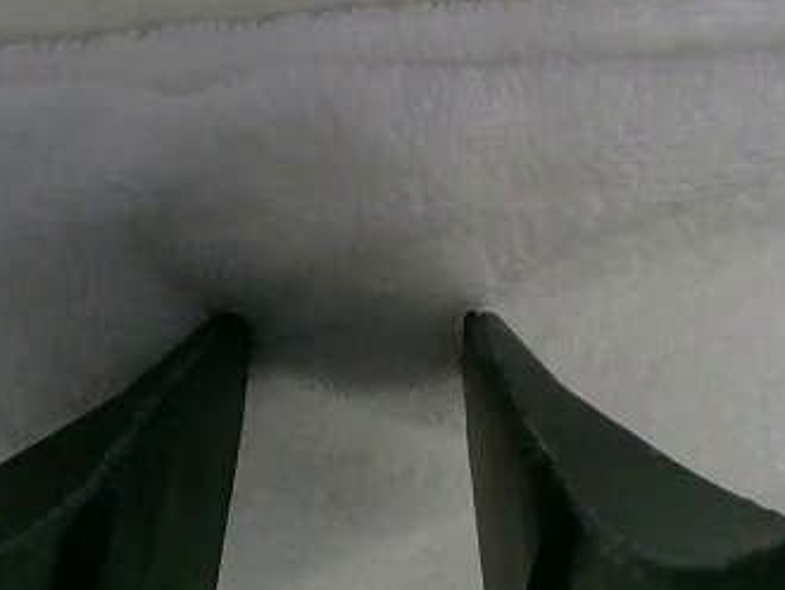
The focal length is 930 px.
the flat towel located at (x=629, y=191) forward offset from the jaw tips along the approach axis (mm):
24
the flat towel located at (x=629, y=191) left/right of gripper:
right
